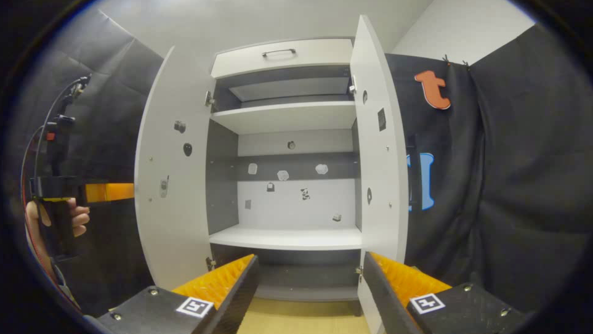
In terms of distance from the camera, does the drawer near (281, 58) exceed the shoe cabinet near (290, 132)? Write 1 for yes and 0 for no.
0

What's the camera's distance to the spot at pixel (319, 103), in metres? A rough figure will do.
Estimated at 0.55 metres.

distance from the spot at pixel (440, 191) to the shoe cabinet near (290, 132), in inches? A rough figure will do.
It comes to 31 inches.

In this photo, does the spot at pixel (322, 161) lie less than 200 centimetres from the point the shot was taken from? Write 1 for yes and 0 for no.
1

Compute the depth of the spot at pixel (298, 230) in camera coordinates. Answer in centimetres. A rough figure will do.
It's about 71 centimetres away.

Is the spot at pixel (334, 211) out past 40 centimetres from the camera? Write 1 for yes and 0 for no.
1

